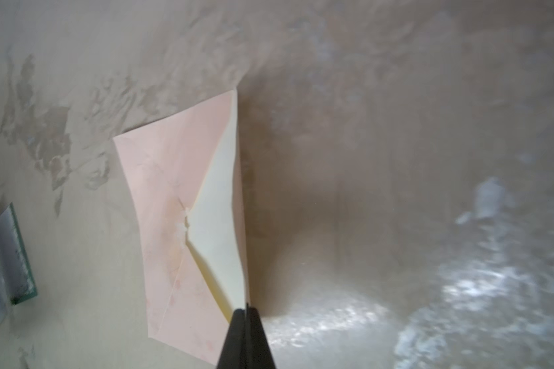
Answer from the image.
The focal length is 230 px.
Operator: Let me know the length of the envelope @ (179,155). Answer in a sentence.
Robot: The true length of the envelope @ (179,155), not its pixel size, is 17.7 cm.
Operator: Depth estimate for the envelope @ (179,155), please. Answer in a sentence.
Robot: The estimated depth of the envelope @ (179,155) from the camera is 16.7 cm.
